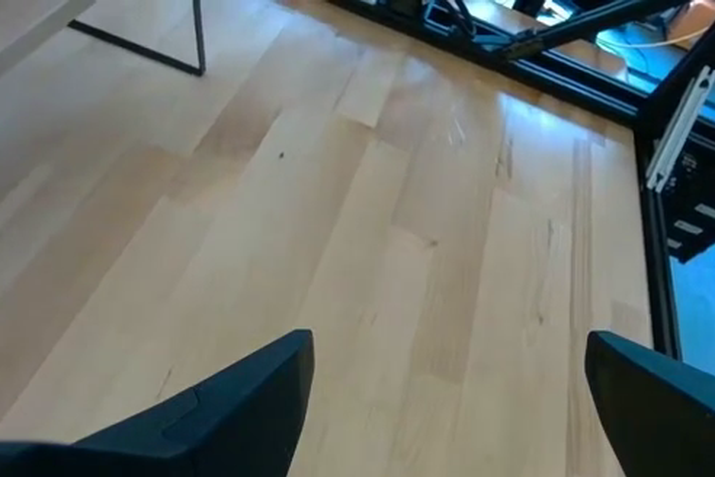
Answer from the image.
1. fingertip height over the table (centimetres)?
I'd estimate 24.6 cm.
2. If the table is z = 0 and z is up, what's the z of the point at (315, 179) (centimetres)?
It's 0.0 cm up.
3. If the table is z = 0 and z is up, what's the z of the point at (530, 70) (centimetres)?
Its height is 1.6 cm.
